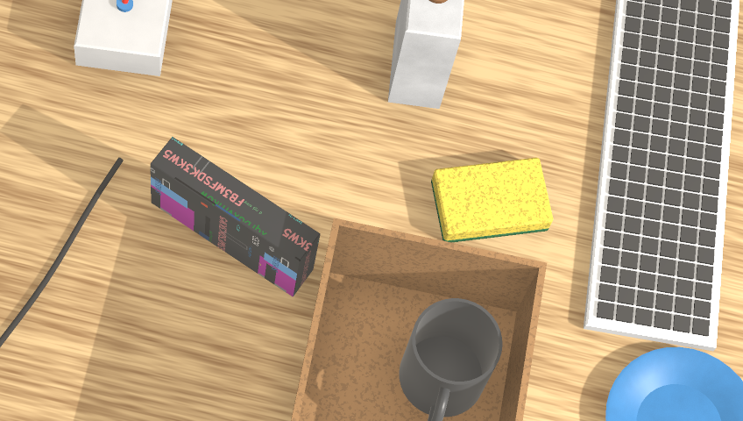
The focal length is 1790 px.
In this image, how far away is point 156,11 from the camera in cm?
178.8

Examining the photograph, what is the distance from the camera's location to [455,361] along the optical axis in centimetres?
171.5

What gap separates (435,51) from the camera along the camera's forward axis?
1718 mm

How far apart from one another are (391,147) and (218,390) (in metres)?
0.309

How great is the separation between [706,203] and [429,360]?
330 millimetres

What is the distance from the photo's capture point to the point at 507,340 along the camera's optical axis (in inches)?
68.23

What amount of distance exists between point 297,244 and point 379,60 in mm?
277

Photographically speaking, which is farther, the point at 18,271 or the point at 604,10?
the point at 604,10

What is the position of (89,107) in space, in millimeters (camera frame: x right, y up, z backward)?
(-282, 103, -1789)

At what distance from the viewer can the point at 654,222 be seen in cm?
178.4

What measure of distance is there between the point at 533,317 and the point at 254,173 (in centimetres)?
33.5

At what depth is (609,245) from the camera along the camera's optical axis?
1.769 m

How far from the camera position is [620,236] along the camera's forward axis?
1.774 meters

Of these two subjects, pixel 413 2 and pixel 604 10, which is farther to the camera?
pixel 604 10

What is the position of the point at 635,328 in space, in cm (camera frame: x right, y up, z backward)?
(25.7, -11.5, -174.0)

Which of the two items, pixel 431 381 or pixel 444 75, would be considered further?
pixel 444 75

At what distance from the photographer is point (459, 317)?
167.1cm

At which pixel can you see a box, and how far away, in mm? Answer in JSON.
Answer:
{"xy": [233, 217], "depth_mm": 1657}
